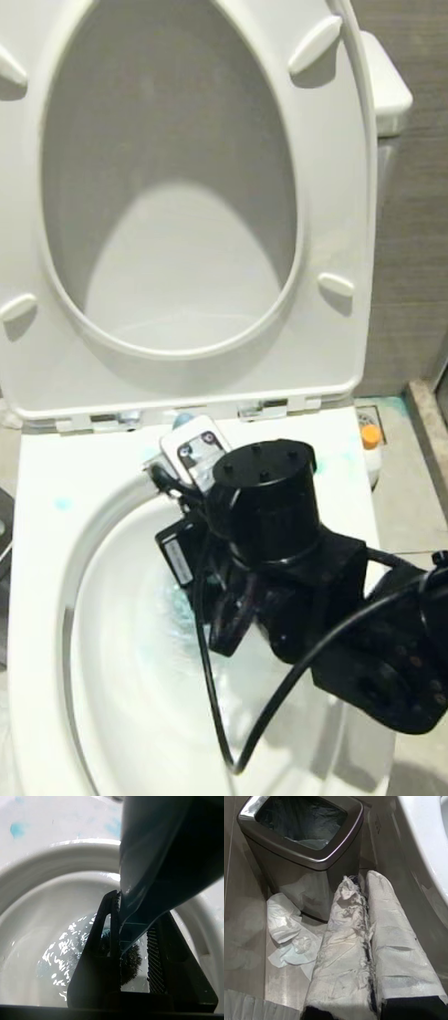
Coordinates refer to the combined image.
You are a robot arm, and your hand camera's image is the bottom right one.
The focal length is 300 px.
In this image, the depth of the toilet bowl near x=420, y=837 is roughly 40.4 cm.
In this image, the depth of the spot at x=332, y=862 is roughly 55.0 cm.
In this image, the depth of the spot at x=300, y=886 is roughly 65.3 cm.
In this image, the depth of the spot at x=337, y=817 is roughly 62.8 cm.
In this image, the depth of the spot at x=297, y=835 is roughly 72.1 cm.
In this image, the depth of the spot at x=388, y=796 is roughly 46.8 cm.
